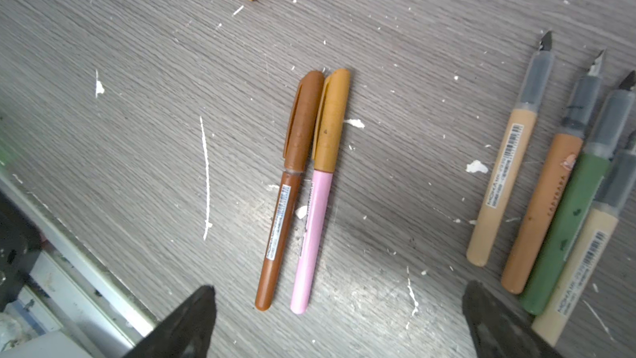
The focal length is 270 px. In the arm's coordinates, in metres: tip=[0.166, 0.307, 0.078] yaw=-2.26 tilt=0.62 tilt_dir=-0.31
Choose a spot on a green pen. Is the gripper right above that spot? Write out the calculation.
Green pen: at (593, 163)
Spot straight below the gripper: (370, 247)
Gap right in the image ≈ 0.112 m
Gap up in the image ≈ 0.045 m
Image right, in the arm's axes = (cos(yaw), sin(yaw)) = (cos(-2.26), sin(-2.26)) = (-0.636, -0.772)
Image up, in the arm's axes = (-sin(yaw), cos(yaw)) = (0.772, -0.636)
Move = gap right * image right + gap up * image up = 0.112 * (-0.636, -0.772) + 0.045 * (0.772, -0.636) = (-0.036, -0.115) m
Target = tip + move = (0.166, 0.307) + (-0.036, -0.115) = (0.130, 0.192) m
Distance to move = sqrt((-0.036)^2 + (-0.115)^2) = 0.121 m
Lined up (within 0.02 m)? 0.121 >= 0.02, so no
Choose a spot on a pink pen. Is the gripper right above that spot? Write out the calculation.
Pink pen: at (329, 126)
Spot straight below the gripper: (370, 247)
Gap right in the image ≈ -0.021 m
Gap up in the image ≈ 0.067 m
Image right, in the arm's axes = (cos(yaw), sin(yaw)) = (cos(-2.26), sin(-2.26)) = (-0.636, -0.772)
Image up, in the arm's axes = (-sin(yaw), cos(yaw)) = (0.772, -0.636)
Move = gap right * image right + gap up * image up = -0.021 * (-0.636, -0.772) + 0.067 * (0.772, -0.636) = (0.065, -0.026) m
Target = tip + move = (0.166, 0.307) + (0.065, -0.026) = (0.231, 0.281) m
Distance to move = sqrt(0.065^2 + (-0.026)^2) = 0.070 m
Lined up (within 0.02 m)? 0.070 >= 0.02, so no
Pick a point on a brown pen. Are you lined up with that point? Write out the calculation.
Brown pen: at (310, 87)
Spot straight below the gripper: (370, 247)
Gap right in the image ≈ -0.033 m
Gap up in the image ≈ 0.089 m
Image right, in the arm's axes = (cos(yaw), sin(yaw)) = (cos(-2.26), sin(-2.26)) = (-0.636, -0.772)
Image up, in the arm's axes = (-sin(yaw), cos(yaw)) = (0.772, -0.636)
Move = gap right * image right + gap up * image up = -0.033 * (-0.636, -0.772) + 0.089 * (0.772, -0.636) = (0.090, -0.031) m
Target = tip + move = (0.166, 0.307) + (0.090, -0.031) = (0.256, 0.276) m
Distance to move = sqrt(0.090^2 + (-0.031)^2) = 0.095 m
Lined up (within 0.02 m)? 0.095 >= 0.02, so no
